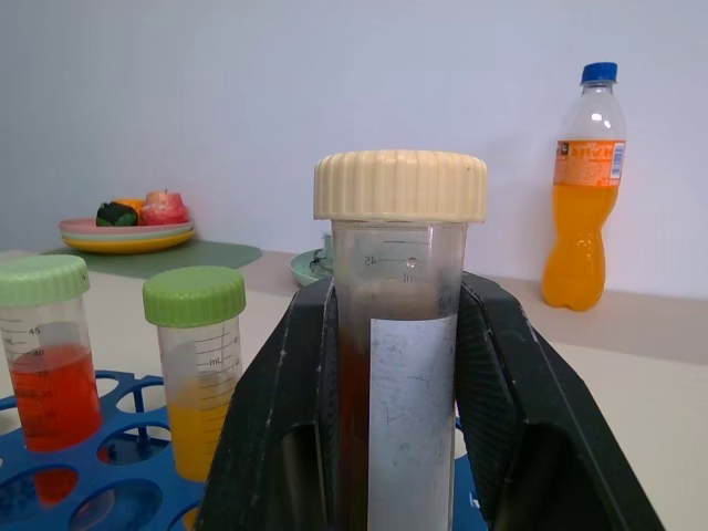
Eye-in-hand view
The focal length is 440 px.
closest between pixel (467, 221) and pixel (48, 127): pixel (467, 221)
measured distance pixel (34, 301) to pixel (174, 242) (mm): 561
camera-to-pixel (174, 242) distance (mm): 688
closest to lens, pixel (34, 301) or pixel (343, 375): pixel (343, 375)
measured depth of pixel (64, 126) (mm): 826
